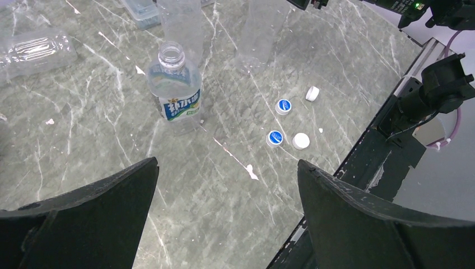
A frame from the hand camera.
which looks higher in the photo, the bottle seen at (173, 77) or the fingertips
the bottle seen at (173, 77)

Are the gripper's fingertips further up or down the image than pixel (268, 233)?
up

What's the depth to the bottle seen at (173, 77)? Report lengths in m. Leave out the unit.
0.300

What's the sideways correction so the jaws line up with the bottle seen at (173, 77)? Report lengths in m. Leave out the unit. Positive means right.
-0.074

